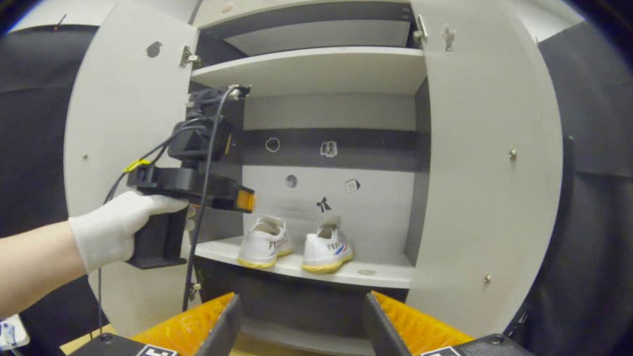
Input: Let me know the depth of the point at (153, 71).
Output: About 34.1 centimetres from the camera.
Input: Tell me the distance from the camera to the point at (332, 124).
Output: Roughly 64.4 centimetres.
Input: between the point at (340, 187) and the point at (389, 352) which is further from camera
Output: The point at (340, 187), it's more distant.
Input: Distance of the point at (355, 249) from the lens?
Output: I'd say 64.0 centimetres.
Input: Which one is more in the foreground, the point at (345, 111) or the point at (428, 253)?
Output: The point at (428, 253) is closest.
